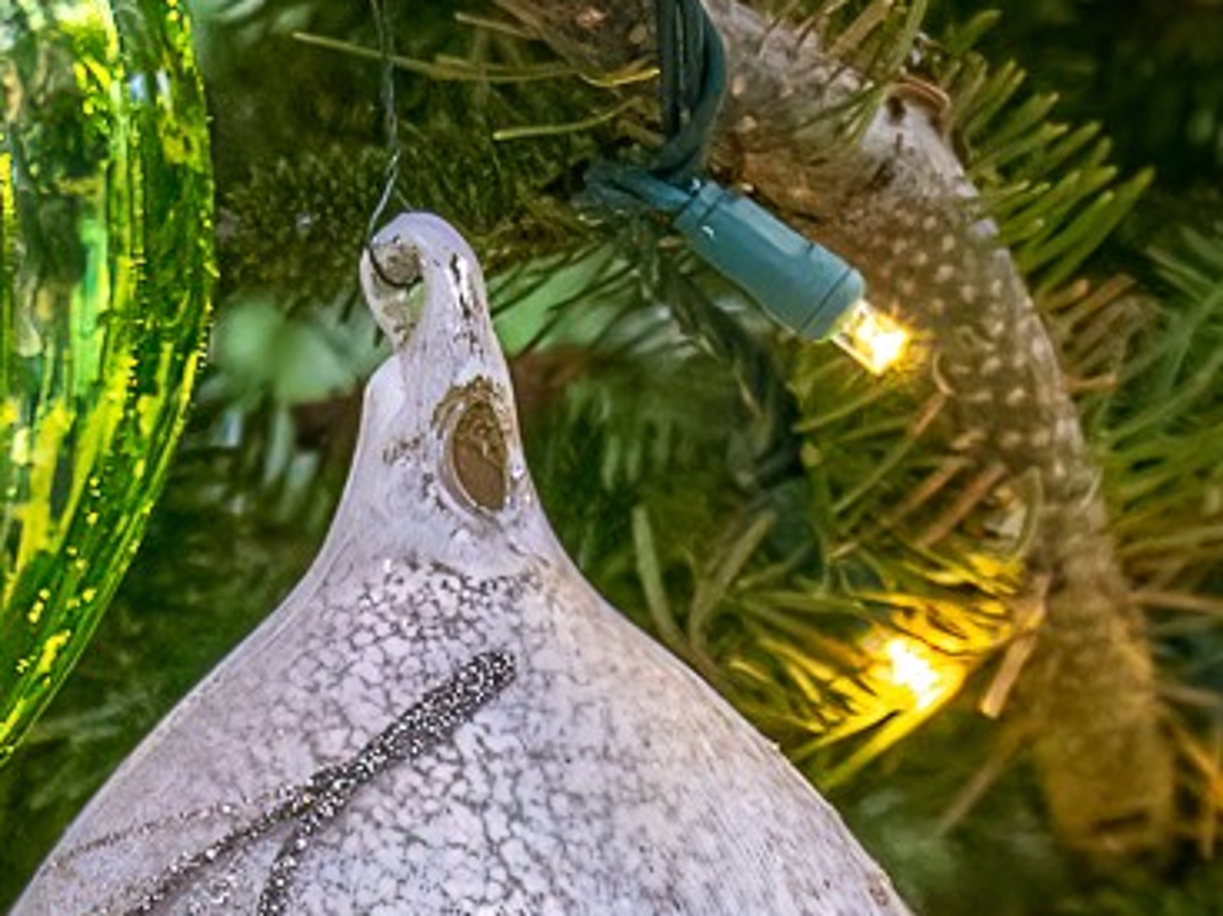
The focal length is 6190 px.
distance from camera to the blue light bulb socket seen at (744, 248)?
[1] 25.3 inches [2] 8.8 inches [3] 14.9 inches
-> 1
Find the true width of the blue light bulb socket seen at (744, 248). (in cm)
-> 0.9 centimetres.
